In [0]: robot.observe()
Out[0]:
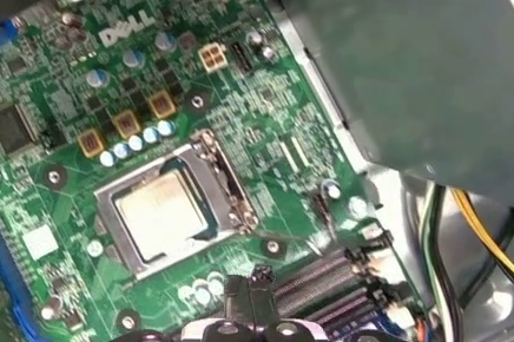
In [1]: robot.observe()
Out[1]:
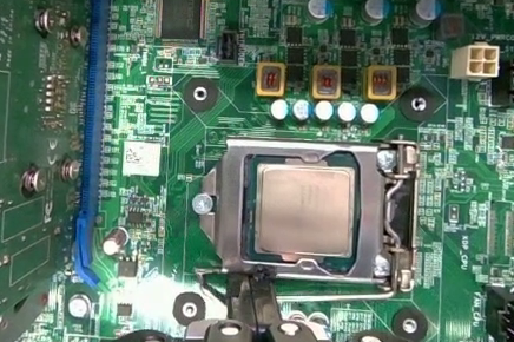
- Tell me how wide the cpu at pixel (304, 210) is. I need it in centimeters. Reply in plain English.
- 3.3 centimetres
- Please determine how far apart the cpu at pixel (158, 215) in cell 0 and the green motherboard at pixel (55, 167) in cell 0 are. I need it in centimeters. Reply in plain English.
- roughly 5.3 centimetres
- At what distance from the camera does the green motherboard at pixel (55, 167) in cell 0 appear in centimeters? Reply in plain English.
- Approximately 21.7 centimetres.
